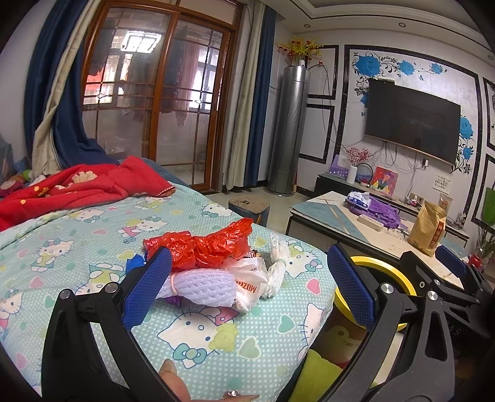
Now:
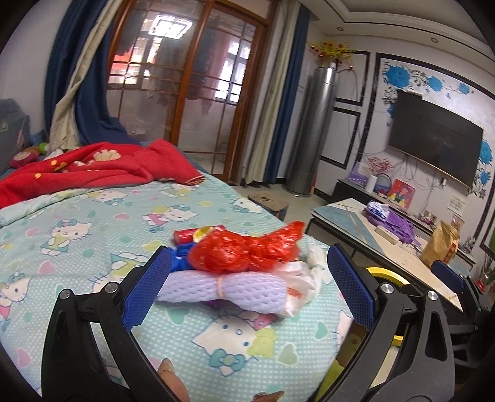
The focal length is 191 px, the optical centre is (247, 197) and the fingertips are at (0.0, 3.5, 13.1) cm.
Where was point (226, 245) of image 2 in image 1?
[173, 245]
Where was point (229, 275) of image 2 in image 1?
[180, 272]
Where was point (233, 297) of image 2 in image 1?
[183, 292]
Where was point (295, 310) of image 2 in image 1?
[250, 304]
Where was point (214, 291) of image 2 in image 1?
[168, 288]
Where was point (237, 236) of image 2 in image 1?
[185, 236]
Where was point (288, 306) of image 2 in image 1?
[242, 300]
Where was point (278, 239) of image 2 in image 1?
[223, 236]
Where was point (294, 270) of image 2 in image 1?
[246, 265]
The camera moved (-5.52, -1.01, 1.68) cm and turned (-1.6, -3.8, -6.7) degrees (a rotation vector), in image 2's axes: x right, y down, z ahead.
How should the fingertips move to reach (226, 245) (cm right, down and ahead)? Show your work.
Match in image 1: (173, 245)
Lens distortion: too large to triangulate
Estimated depth ~ 19.5 cm
Right of the camera ~ -2.2 cm
Down from the camera ~ 5.1 cm
Offset = (right, down, depth) - fingertips = (-2.2, 5.1, 19.5) - (0.0, 3.5, 13.1) = (-2.2, 1.6, 6.4) cm
Would closing now pinch that exact spot? no
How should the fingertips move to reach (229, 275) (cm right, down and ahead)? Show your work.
Match in image 1: (180, 272)
Lens distortion: too large to triangulate
Estimated depth ~ 19.3 cm
Right of the camera ~ -1.9 cm
Down from the camera ~ 8.4 cm
Offset = (right, down, depth) - fingertips = (-1.9, 8.4, 19.3) - (0.0, 3.5, 13.1) = (-1.9, 4.9, 6.2) cm
Would closing now pinch that exact spot? no
